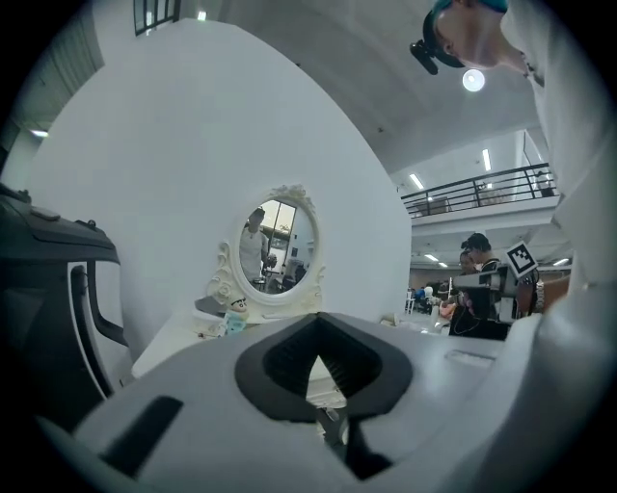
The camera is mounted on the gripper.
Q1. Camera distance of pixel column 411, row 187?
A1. 454.8 cm

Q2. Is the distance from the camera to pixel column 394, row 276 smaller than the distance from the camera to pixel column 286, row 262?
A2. Nope

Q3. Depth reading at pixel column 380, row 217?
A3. 137.3 cm

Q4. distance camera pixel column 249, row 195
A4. 72.3 cm

